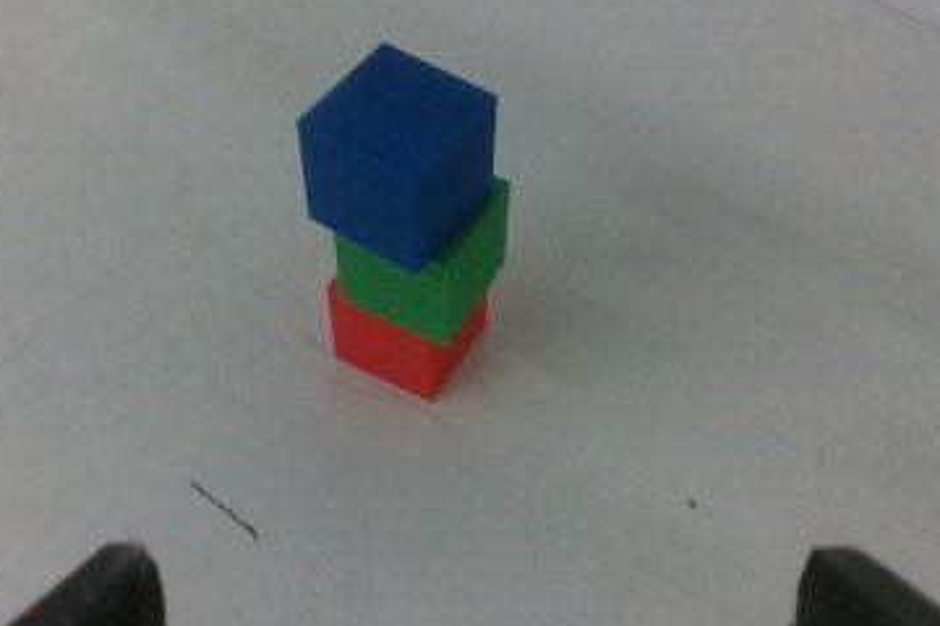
is the blue cube at (400,129) thinner than 0.06 meters across
Reply YES or NO. Answer: NO
Please determine how far apart the blue cube at (400,129) and the green cube at (429,298) are. Give it in m. Reply in plain English. Answer: Approximately 0.07 meters.
